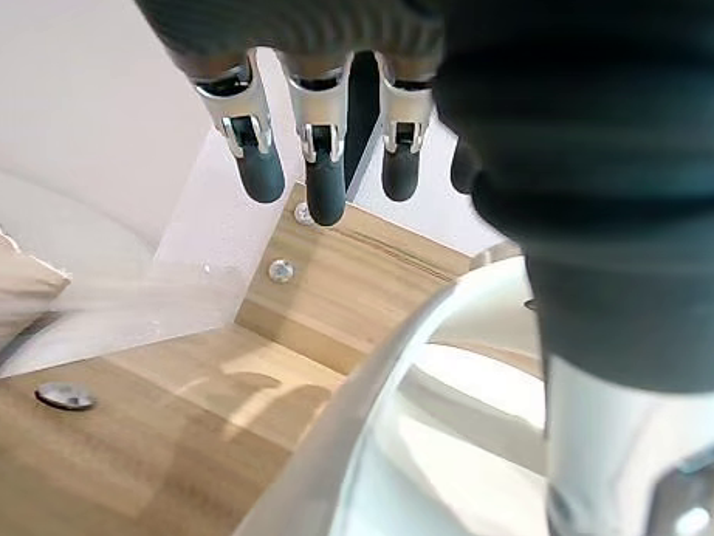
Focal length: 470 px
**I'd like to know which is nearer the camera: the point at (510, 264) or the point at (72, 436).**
the point at (72, 436)

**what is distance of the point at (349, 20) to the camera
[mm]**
approximately 67mm

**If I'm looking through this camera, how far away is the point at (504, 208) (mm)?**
approximately 65mm

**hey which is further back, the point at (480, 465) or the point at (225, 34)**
the point at (480, 465)

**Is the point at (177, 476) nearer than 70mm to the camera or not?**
nope

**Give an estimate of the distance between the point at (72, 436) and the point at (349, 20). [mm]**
approximately 93mm

